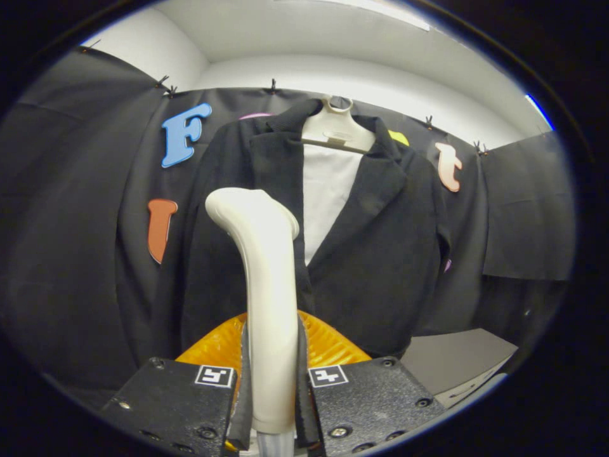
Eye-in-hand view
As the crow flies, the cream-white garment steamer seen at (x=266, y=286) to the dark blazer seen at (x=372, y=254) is 0.178 m.
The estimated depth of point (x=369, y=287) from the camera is 0.246 m.
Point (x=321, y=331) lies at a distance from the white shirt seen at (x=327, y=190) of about 0.209 m.
